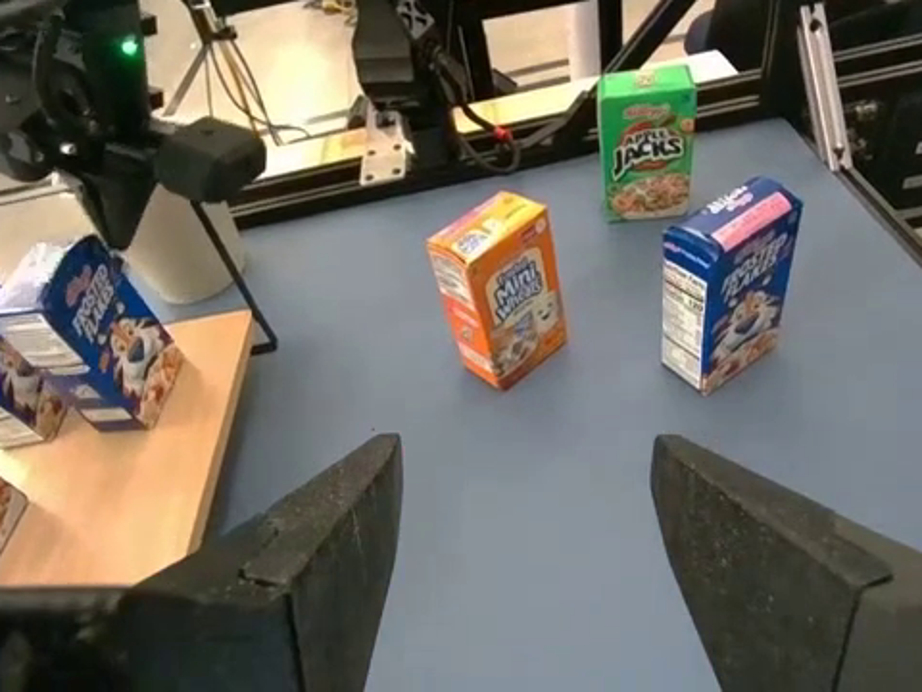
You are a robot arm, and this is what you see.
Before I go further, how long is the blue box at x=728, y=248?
Around 5.2 in.
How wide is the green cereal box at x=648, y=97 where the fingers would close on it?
Around 2.9 in.
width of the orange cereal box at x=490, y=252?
Around 3.2 in.
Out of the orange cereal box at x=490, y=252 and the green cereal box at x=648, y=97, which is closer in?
The orange cereal box.
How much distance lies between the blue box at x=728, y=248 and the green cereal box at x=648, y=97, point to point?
Around 7.8 in.
